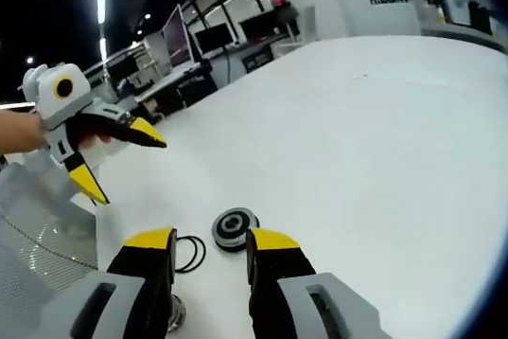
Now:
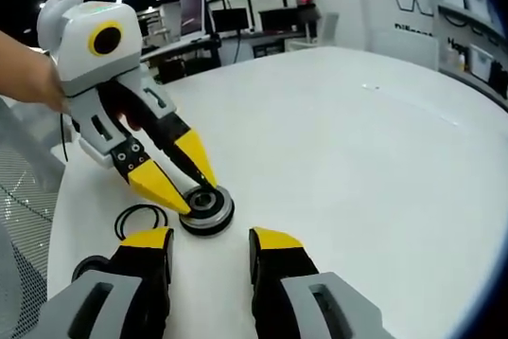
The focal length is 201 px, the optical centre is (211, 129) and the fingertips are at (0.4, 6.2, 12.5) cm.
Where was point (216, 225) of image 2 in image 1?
[244, 242]
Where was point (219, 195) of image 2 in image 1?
[245, 216]
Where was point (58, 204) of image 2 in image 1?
[97, 250]
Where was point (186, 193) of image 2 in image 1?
[217, 219]
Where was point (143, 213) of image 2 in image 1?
[183, 244]
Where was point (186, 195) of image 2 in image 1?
[218, 221]
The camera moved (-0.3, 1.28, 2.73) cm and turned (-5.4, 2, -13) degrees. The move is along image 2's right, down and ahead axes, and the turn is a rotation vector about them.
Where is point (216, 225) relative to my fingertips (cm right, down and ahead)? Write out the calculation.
In image 1: (244, 242)
Lens distortion: too large to triangulate
Estimated depth ≈ 12.6 cm
Right of the camera ≈ 0.3 cm
Down from the camera ≈ 6.5 cm
From the fingertips = (right, down, depth) − fingertips = (0.3, 6.5, 12.6) − (0.4, 6.2, 12.5) = (-0.1, 0.3, 0.1) cm
Between the fingers? yes
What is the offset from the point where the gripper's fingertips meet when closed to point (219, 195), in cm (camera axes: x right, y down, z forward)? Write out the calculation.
In image 1: (245, 216)
Lens distortion: small
With the camera's turn undone = (245, 216) rotated by (5.4, -2, 13) degrees = (219, 199)
Disparity in y = 199 − 195 = 4 px, too small to triangulate
Estimated depth ≈ 14.3 cm
Right of the camera ≈ 0.6 cm
Down from the camera ≈ 4.9 cm
From the fingertips = (right, down, depth) − fingertips = (0.6, 4.9, 14.3) − (0.4, 6.2, 12.5) = (0.2, -1.3, 1.8) cm
Between the fingers? no
